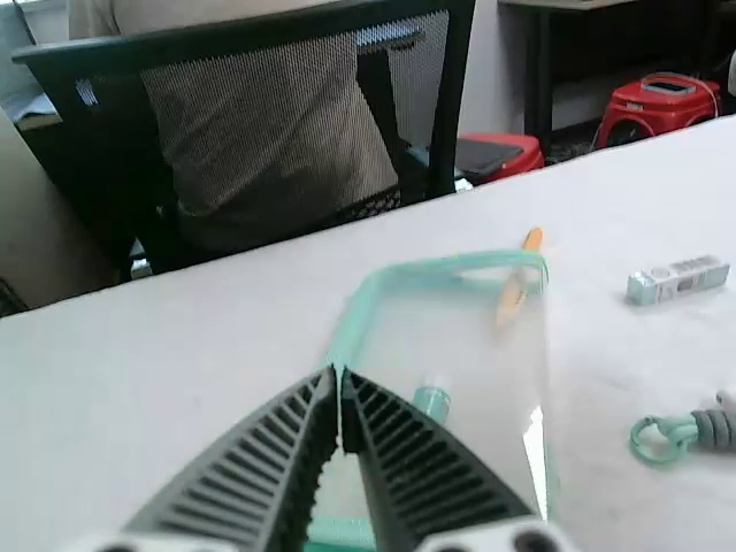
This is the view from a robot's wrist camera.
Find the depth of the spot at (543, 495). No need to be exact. 25 centimetres
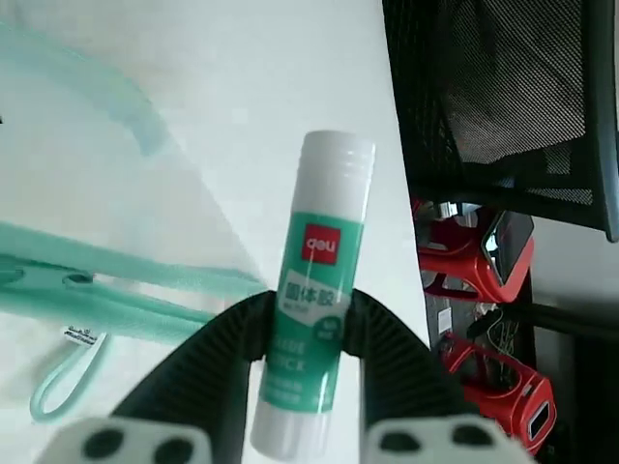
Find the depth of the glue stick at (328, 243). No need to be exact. 13 centimetres
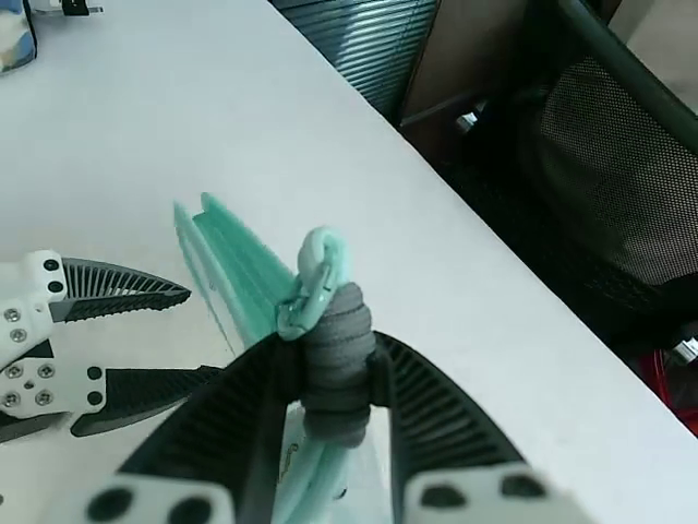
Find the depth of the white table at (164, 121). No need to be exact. 49 centimetres
